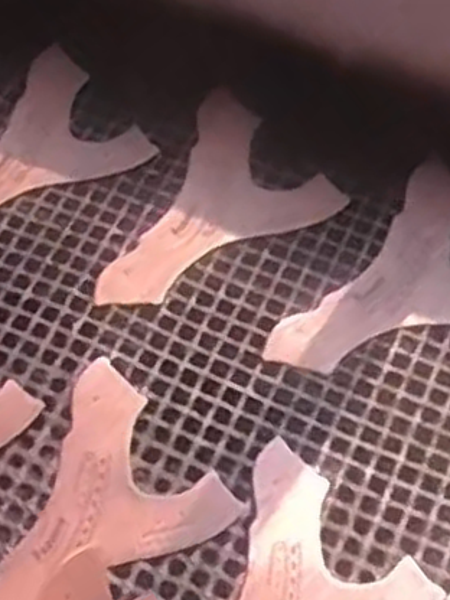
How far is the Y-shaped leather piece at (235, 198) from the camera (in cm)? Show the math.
Endpoints: (259, 118), (96, 304)
True size ≈ 20.4 cm
Size in the image = √((259 - 96)² + (304 - 118)²) = 247 px
Focal length ≈ 1010 px
Distance = focal length · true size / size in the image = 1010 · 20.4 / 247 = 83.4 cm
